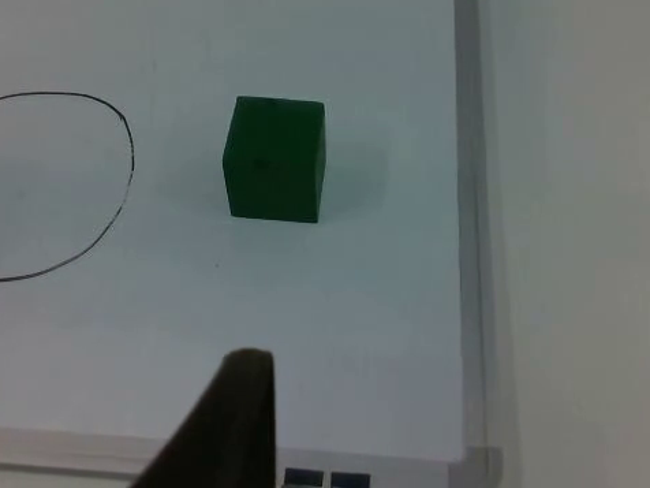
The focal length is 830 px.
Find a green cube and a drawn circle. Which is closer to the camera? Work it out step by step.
Green cube: at (276, 140), depth ≈ 44.1 cm
Drawn circle: at (12, 187), depth ≈ 49.8 cm
Compare the depths: 44.1 < 49.8
Closer: green cube
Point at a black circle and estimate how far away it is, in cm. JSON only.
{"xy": [21, 95], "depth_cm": 55.0}
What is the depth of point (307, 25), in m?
0.581
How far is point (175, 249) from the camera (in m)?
0.463
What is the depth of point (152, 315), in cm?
43.7
